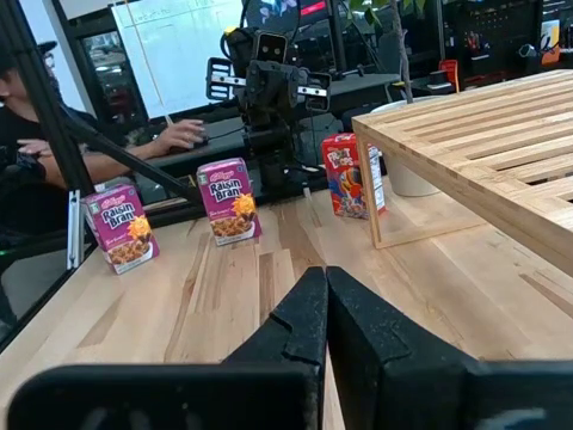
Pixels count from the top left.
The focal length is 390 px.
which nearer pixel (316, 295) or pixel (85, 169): pixel (316, 295)
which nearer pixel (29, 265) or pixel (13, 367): pixel (13, 367)
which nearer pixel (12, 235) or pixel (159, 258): pixel (159, 258)
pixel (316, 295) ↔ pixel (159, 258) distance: 60 centimetres
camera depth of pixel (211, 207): 61 centimetres
